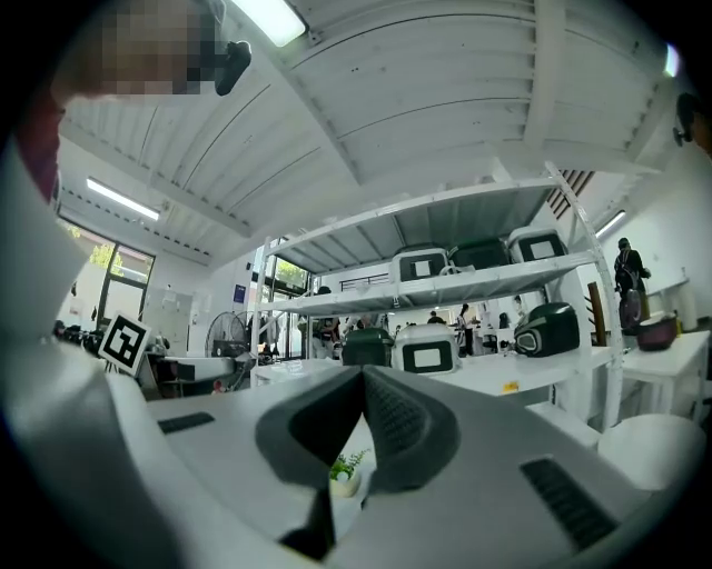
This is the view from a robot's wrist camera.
The actual distance between the spot at [444, 261] and the spot at [365, 256] is close to 0.71 m.
The Euclidean distance from the spot at [359, 250] to the spot at [437, 218] measures 0.61 m.
The distance between the lens and the spot at [359, 250] is 1.28 m.
Seen from the camera, of the spot at [403, 249] and the spot at [346, 171] the further one is the spot at [346, 171].
From the lens, the spot at [231, 160] is about 1.30 m away.
From where the picture was taken, the spot at [437, 218] is about 0.89 m away.
The nearer to the camera, of the spot at [365, 256] and the spot at [444, 261], is the spot at [444, 261].
